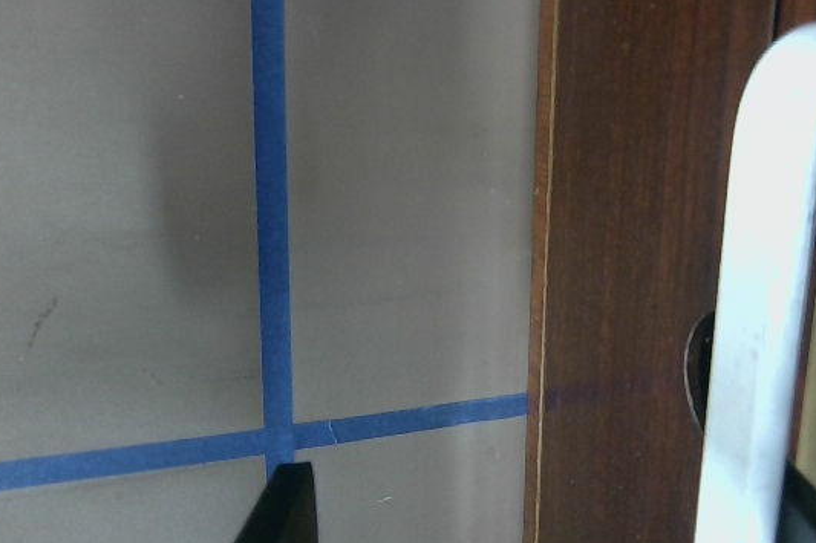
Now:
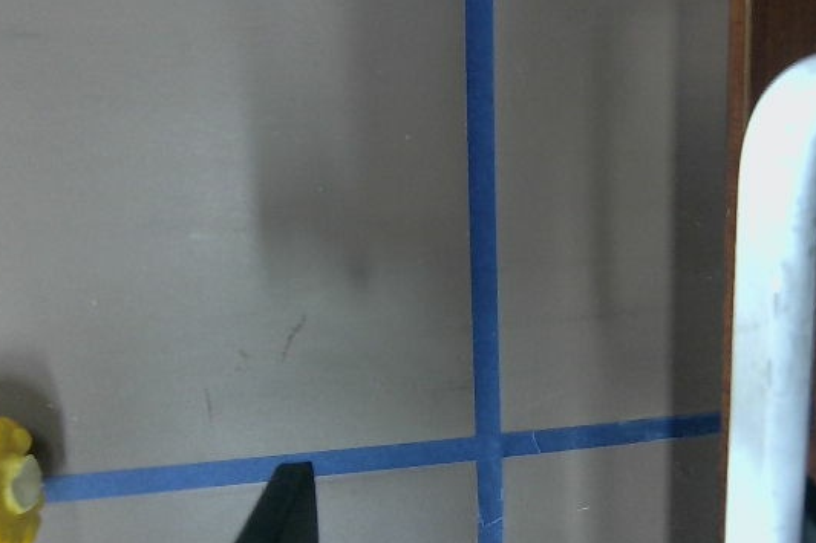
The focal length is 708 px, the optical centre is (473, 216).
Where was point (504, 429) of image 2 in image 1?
[297, 419]
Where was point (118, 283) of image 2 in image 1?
out of view
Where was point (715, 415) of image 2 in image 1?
[521, 397]
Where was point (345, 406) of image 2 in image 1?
[108, 400]
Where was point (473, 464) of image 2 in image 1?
[262, 459]
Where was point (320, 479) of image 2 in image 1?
[79, 483]
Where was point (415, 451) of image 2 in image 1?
[194, 448]
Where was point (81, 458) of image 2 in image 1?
out of view
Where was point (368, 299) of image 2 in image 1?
[134, 279]
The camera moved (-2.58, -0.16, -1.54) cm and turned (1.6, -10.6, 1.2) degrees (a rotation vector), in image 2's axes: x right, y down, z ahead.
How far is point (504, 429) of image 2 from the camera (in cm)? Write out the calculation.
Same point in image 1: (297, 419)
Lens distortion: small
Corrected for the turn = (297, 419) rotated by (-1.6, 10.6, -1.2) degrees = (435, 437)
Parallax in x = 435 - 504 = -69 px
Pixels from centre = 435 - 473 = -38 px
Depth = (focal length · move right - pixels from centre · move ahead) / parallax = (708 · (-2.58) - (-38) · (-1.54)) / (-69) = (-1826.64 - 58.52) / (-69) = -1885.16 / (-69) = 27.3 cm
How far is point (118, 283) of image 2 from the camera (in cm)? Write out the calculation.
Same point in image 1: out of view, so can't triangulate
Depth by eye ≈ 23.7 cm
